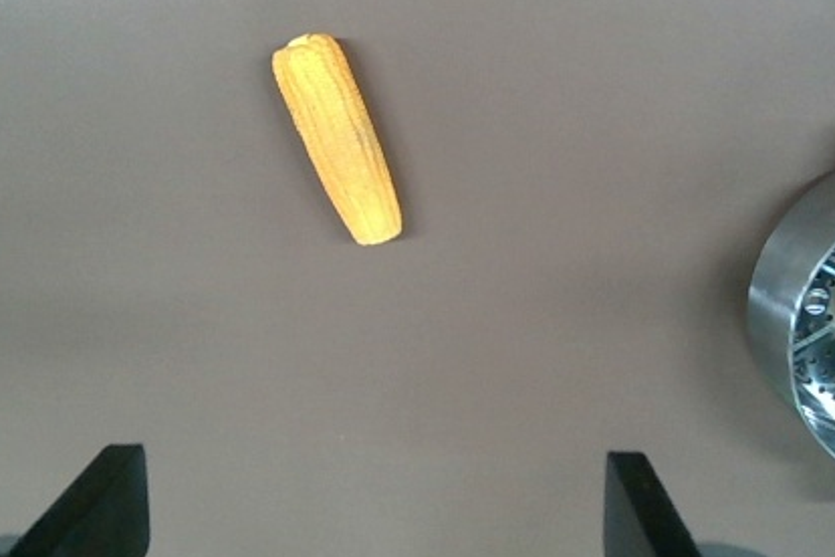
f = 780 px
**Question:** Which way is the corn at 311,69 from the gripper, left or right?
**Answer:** To bring the tool in line with the corn at 311,69, nudge it left.

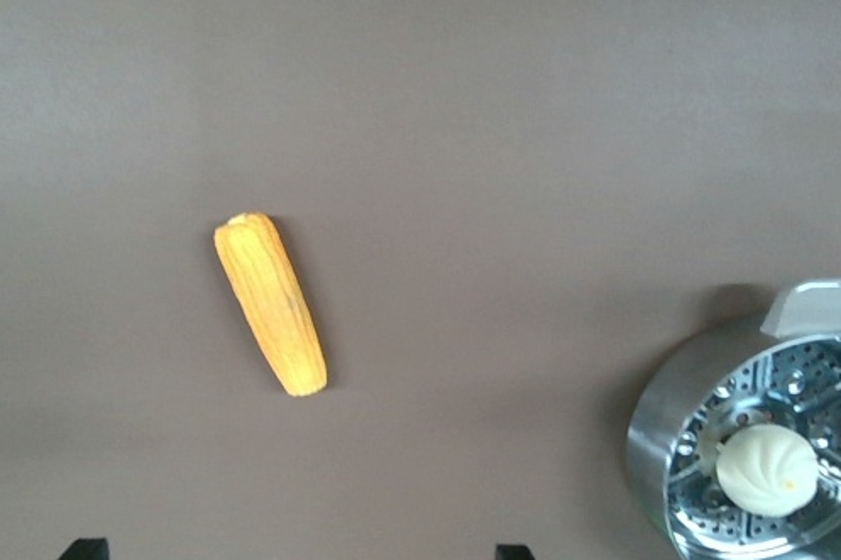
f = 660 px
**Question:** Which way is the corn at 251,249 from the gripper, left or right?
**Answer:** To bring the tool in line with the corn at 251,249, nudge it left.

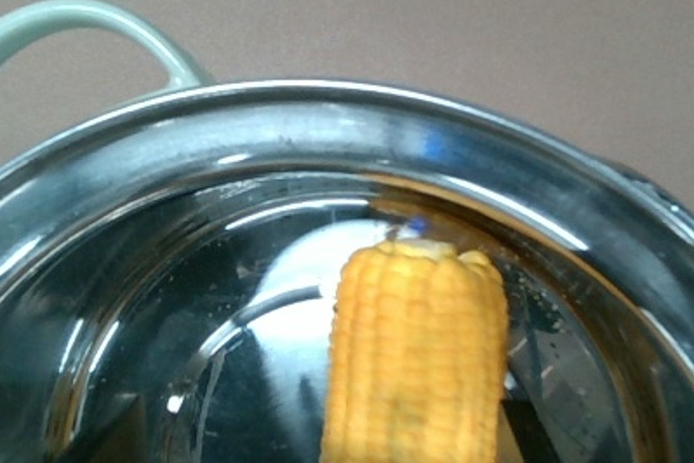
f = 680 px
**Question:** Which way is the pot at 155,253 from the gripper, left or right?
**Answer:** To bring the tool in line with the pot at 155,253, nudge it left.

